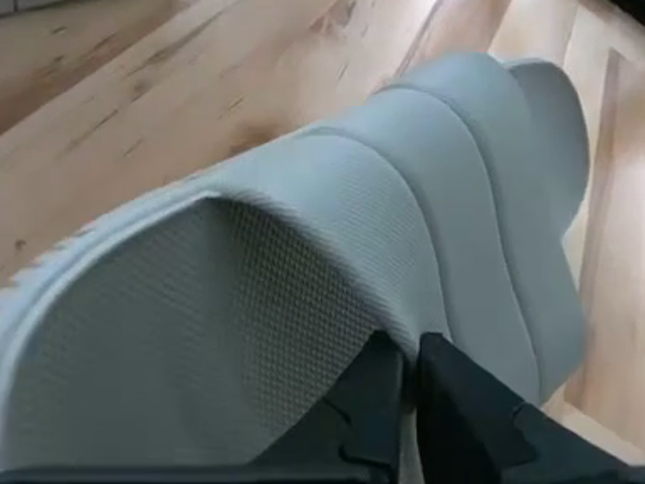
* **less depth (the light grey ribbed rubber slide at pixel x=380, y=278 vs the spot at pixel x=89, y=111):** the light grey ribbed rubber slide at pixel x=380, y=278
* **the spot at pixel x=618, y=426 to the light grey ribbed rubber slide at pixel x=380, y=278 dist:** 0.172 m
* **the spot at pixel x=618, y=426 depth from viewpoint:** 0.212 m
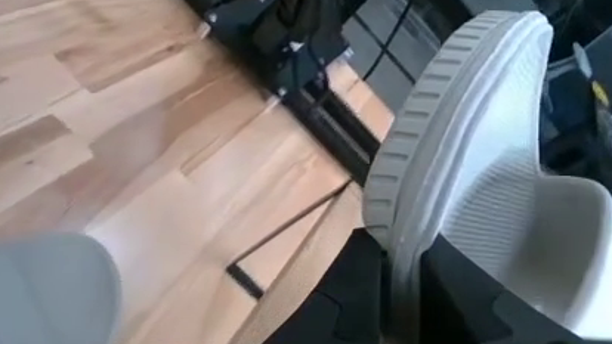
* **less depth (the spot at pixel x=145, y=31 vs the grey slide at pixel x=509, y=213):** the grey slide at pixel x=509, y=213
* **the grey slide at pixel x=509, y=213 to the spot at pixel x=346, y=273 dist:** 0.089 m
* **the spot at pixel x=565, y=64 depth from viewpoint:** 2.868 m
